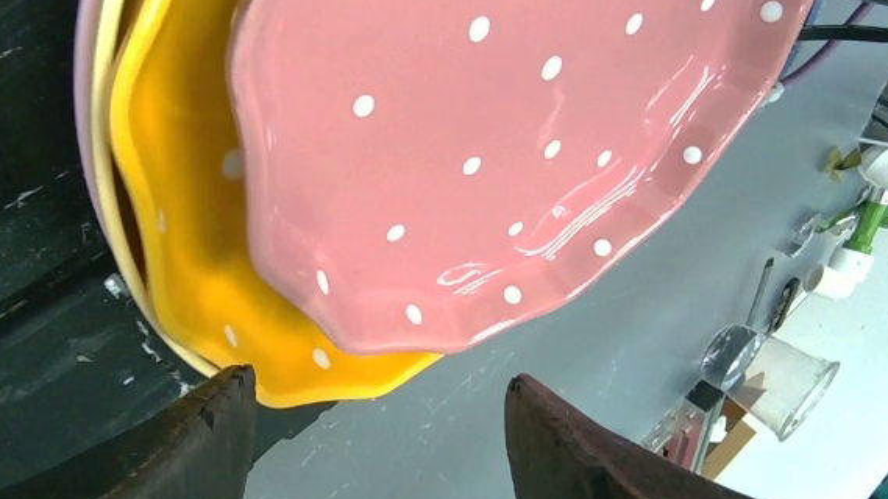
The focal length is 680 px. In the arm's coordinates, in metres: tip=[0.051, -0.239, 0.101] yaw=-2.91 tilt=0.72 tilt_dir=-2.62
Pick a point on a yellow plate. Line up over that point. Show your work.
Yellow plate: pixel (222, 312)
Where the gripper would land: (292, 308)
Offset right in the picture ≈ -0.016 m
Offset up in the picture ≈ 0.003 m
Picture right, in the arm's axes = (cos(yaw), sin(yaw)) = (cos(-2.91), sin(-2.91)) = (-0.973, -0.230)
Picture up, in the arm's axes = (-sin(yaw), cos(yaw)) = (0.230, -0.973)
Move = offset right · picture right + offset up · picture up = -0.016 · (-0.973, -0.230) + 0.003 · (0.230, -0.973) = (0.016, 0.001) m
New position = tip + move = (0.051, -0.239) + (0.016, 0.001) = (0.067, -0.238) m
Distance to move = √(0.016² + 0.001²) = 0.016 m
Lined up to begin with (within 0.02 m)? 0.016 < 0.02, so yes
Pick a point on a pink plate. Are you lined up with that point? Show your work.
Pink plate: pixel (503, 78)
Where the gripper would land: (292, 308)
Offset right in the picture ≈ 0.078 m
Offset up in the picture ≈ 0.037 m
Picture right, in the arm's axes = (cos(yaw), sin(yaw)) = (cos(-2.91), sin(-2.91)) = (-0.973, -0.230)
Picture up, in the arm's axes = (-sin(yaw), cos(yaw)) = (0.230, -0.973)
Move = offset right · picture right + offset up · picture up = 0.078 · (-0.973, -0.230) + 0.037 · (0.230, -0.973) = (-0.067, -0.054) m
New position = tip + move = (0.051, -0.239) + (-0.067, -0.054) = (-0.016, -0.293) m
Distance to move = √((-0.067)² + (-0.054)²) = 0.086 m
Lined up (within 0.02 m)? 0.086 ≥ 0.02, so no
